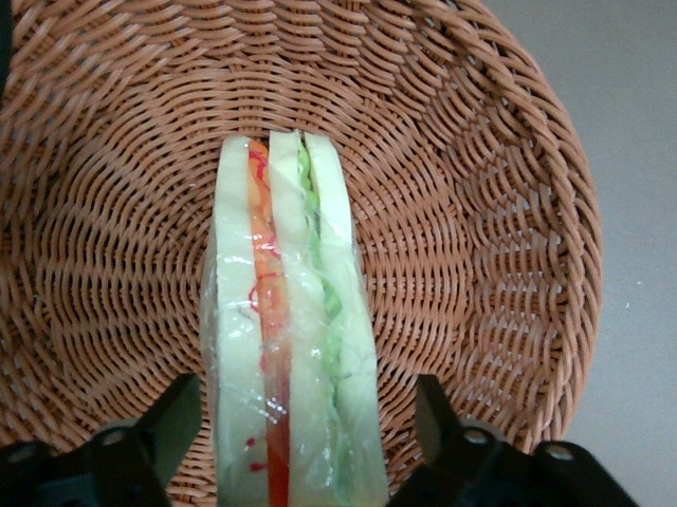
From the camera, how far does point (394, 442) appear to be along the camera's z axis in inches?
8.49

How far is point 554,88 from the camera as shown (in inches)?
8.51

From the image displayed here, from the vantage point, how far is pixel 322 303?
129mm

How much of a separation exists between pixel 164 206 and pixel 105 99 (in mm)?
55

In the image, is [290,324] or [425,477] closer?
[425,477]

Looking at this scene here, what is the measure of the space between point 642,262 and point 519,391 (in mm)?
116

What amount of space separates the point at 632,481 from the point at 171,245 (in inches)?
11.53

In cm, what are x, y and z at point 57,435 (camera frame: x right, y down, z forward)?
(-13.6, 8.5, 19.6)

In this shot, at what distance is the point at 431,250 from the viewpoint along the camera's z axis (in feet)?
0.670

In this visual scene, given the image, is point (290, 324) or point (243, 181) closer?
point (290, 324)

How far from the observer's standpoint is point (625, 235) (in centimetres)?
22.7

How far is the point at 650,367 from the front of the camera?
236 millimetres

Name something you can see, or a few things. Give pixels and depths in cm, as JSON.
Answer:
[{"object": "woven basket", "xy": [497, 211], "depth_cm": 18.9}, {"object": "sandwich", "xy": [288, 349], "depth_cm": 11.9}]

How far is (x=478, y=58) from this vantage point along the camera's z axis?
156 mm

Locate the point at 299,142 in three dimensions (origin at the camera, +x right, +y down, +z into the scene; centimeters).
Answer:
(-1.7, -4.9, 17.0)

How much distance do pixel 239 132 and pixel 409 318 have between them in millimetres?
123

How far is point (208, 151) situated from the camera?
0.634ft

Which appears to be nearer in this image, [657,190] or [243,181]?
[243,181]
